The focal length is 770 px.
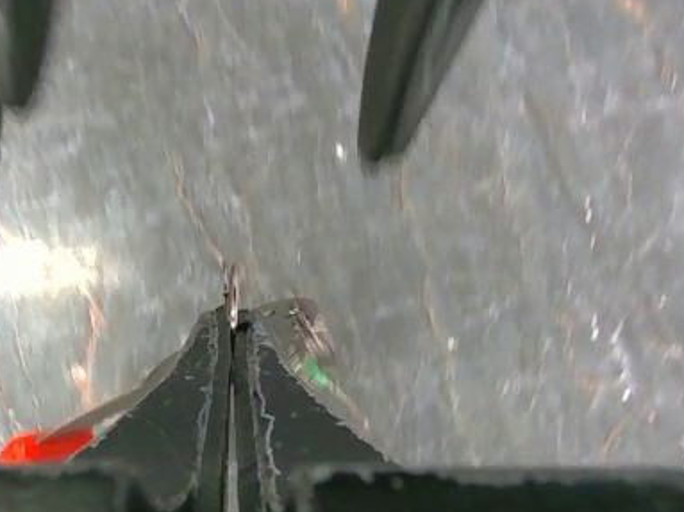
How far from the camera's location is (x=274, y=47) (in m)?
0.384

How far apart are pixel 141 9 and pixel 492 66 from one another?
18.4 cm

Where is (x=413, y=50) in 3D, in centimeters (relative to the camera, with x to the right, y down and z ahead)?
(0.9, -2.8, 10.6)

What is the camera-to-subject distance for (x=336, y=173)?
0.376m

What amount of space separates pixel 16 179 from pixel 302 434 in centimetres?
28.8

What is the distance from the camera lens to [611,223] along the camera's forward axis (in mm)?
411

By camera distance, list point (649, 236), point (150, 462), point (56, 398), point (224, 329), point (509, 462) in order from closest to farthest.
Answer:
point (150, 462) → point (224, 329) → point (56, 398) → point (509, 462) → point (649, 236)

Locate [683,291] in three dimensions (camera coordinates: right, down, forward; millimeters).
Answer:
(169, 18, 412)

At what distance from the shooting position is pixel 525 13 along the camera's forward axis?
0.432 metres

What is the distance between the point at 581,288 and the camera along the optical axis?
0.397m

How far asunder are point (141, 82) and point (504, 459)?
24.2 cm

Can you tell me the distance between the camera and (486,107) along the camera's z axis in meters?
0.409

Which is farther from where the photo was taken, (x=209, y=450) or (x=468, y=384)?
(x=468, y=384)

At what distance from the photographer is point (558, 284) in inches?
15.49

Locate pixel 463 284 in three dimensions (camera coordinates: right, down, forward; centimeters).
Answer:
(5.6, 1.3, 37.9)

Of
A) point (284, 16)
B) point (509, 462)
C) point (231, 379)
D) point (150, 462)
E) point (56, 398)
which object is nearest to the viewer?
point (150, 462)

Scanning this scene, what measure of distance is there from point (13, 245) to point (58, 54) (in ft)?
0.315

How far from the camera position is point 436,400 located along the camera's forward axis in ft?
1.182

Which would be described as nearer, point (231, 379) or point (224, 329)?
point (231, 379)

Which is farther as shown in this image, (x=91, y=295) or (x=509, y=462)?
(x=509, y=462)

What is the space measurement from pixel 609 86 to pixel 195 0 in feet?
0.741

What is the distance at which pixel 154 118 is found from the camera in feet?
1.170

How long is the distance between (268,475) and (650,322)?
36.4 centimetres
